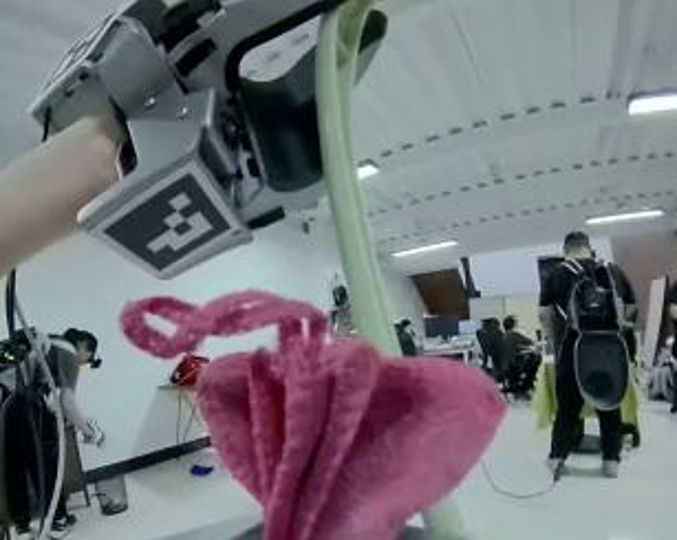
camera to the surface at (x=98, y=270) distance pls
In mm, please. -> ~2570 mm.
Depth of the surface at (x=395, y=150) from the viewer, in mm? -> ~3595 mm.
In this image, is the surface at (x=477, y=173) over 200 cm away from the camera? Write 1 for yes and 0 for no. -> 1
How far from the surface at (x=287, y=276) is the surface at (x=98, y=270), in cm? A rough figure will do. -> ~258 cm.
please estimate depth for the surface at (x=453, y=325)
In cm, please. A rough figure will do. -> ~552 cm.
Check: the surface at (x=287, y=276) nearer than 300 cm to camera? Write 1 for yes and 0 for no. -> 0
